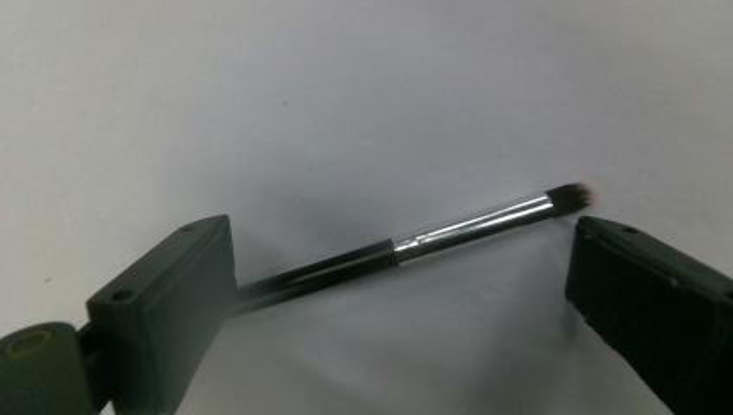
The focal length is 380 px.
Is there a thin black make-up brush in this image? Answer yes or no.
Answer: yes
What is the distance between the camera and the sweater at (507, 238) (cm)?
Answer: no sweater in view
